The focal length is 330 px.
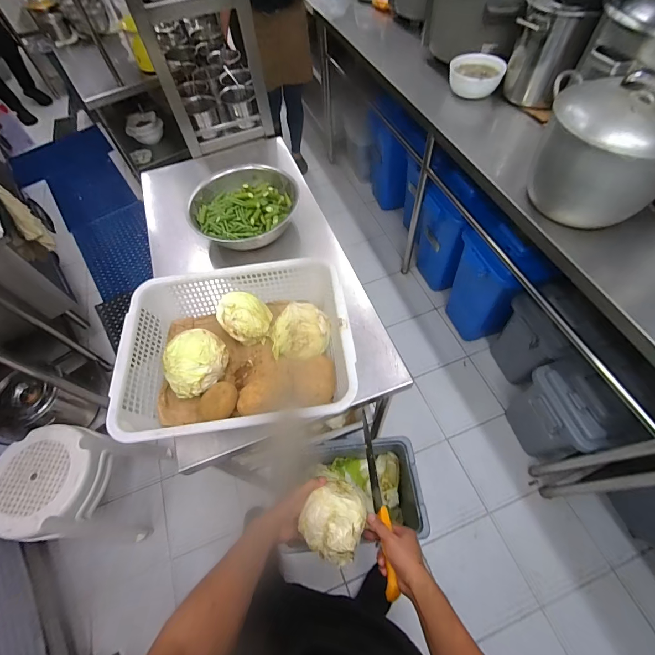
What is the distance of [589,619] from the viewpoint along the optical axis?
1175 millimetres

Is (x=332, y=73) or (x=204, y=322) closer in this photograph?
(x=204, y=322)

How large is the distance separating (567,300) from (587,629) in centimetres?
117.1

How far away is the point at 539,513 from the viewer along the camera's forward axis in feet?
4.308

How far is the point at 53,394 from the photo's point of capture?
1293 millimetres

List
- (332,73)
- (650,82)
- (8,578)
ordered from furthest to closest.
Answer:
(332,73)
(8,578)
(650,82)

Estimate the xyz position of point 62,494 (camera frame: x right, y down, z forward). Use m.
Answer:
(-0.805, 0.508, 1.004)

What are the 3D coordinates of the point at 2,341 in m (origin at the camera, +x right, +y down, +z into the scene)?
(-1.454, 0.063, 1.479)

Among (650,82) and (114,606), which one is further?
(114,606)

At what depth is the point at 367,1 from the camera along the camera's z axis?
1.817 metres

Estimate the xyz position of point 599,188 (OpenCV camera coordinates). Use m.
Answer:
(0.638, -0.326, 0.776)

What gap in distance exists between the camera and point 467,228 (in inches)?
53.13

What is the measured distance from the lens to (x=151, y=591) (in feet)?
4.275

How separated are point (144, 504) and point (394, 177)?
215.5 centimetres

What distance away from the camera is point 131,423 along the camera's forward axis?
1.965 feet

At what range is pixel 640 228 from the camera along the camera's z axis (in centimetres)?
95.4

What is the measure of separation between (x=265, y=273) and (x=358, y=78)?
1.759m

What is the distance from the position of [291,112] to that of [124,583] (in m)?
2.801

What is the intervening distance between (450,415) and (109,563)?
64.37 inches

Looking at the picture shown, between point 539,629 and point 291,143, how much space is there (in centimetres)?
306.0

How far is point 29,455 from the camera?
3.508ft

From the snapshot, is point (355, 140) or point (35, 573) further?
point (355, 140)

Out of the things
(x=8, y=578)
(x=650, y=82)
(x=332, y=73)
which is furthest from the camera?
(x=332, y=73)
